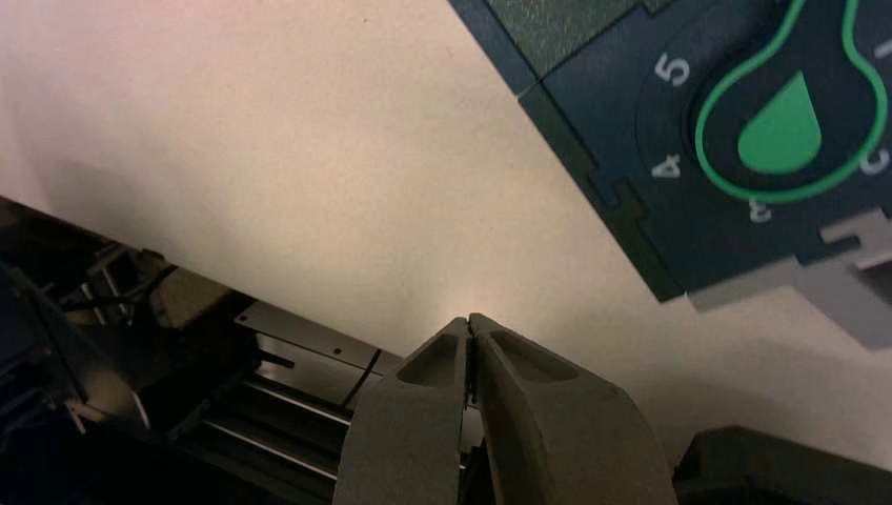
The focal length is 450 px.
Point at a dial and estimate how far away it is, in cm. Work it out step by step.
Position in the image: (784, 132)
Edges: (748, 56), (860, 162)
Span in the image = √((860 − 748)² + (162 − 56)²) = 154 px
Real span ≈ 4.0 cm
Depth = focal length × real span ÷ span in the image = 450 × 4.0 ÷ 154 = 11.7 cm
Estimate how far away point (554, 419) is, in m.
0.07
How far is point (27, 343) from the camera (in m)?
0.37
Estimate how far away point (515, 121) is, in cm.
25.3
